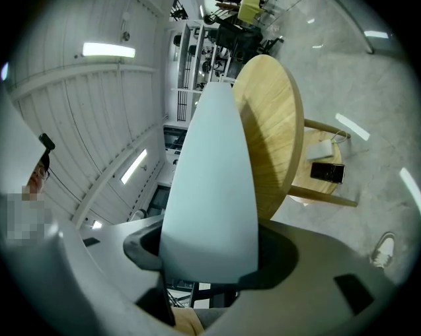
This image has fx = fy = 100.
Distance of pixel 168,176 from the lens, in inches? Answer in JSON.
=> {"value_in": 179.8}
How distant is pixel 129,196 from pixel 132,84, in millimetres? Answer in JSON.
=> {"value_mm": 3422}
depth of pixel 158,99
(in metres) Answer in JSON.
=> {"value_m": 3.081}
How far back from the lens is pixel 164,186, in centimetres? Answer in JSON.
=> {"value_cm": 452.0}
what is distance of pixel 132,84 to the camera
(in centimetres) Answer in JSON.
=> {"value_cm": 177.8}
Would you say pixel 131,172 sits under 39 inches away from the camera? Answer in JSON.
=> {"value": false}
